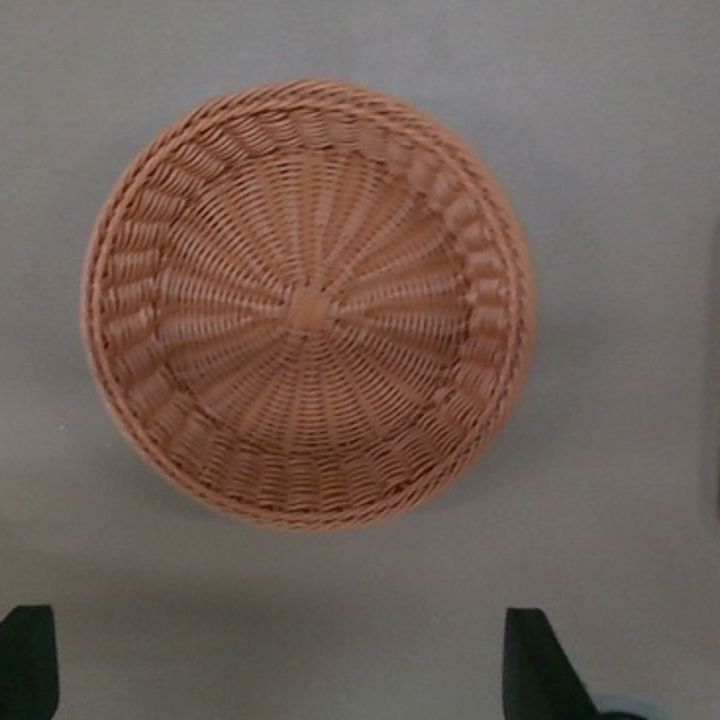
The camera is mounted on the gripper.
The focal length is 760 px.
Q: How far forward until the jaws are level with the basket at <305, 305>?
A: 15 in
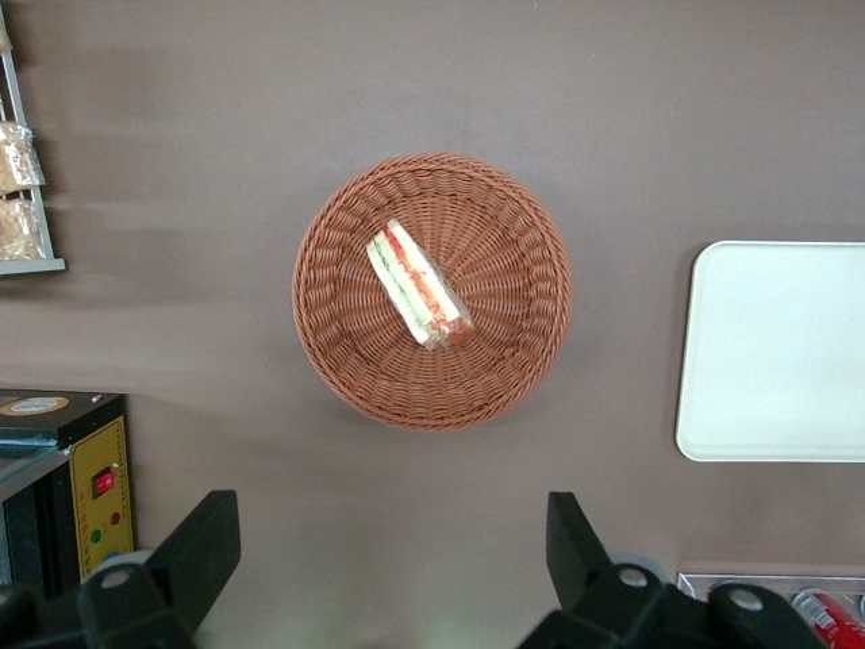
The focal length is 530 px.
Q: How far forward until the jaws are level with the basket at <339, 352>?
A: 17 in
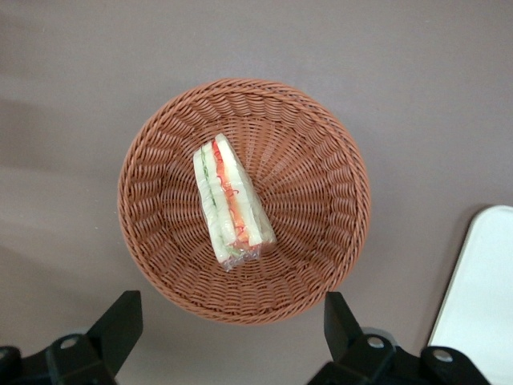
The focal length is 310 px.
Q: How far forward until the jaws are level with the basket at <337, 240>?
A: 8 in
